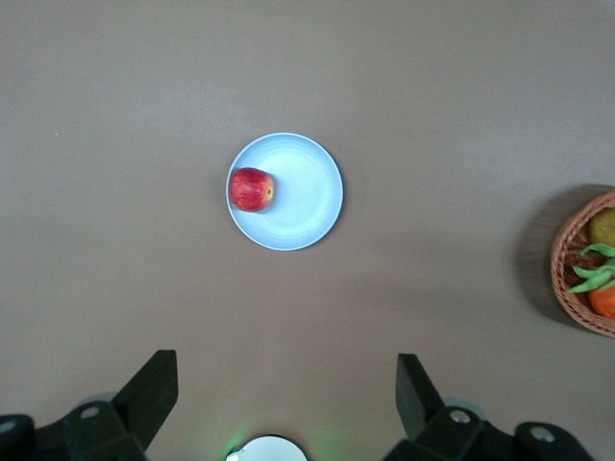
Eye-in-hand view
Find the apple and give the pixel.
(252, 189)

